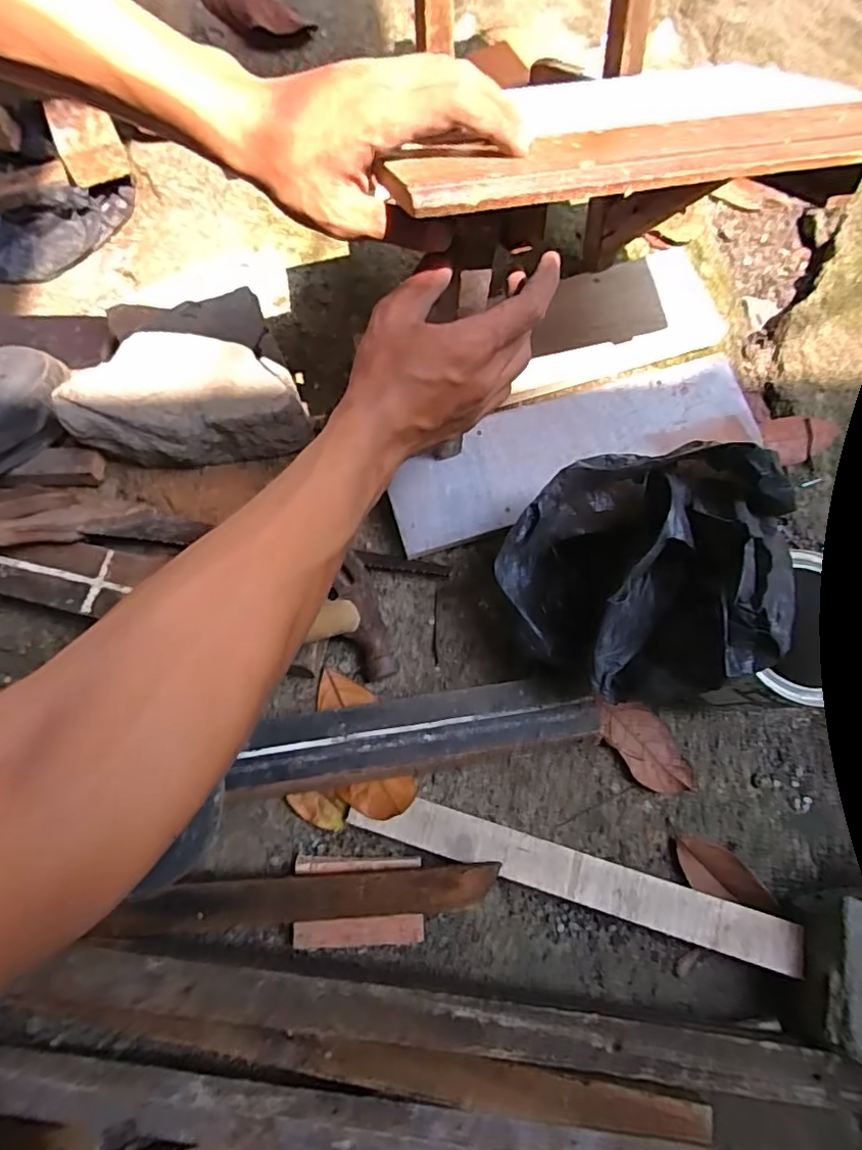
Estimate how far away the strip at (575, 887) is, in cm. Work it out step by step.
Edge pixels: (349, 812), (803, 962)
Physical span ≈ 37.4 cm
Span in the image = sqrt((803 - 349)^2 + (962 - 812)^2) = 478 px
Focal length ≈ 590 px
Depth = focal length * physical span / span in the image = 590 * 37.4 / 478 = 46.2 cm
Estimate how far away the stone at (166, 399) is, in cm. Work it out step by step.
Edge pixels: (52, 410), (307, 410)
Physical span ≈ 23.5 cm
Span in the image = 307 - 52 = 255 px
Depth = focal length * physical span / span in the image = 590 * 23.5 / 255 = 54.4 cm
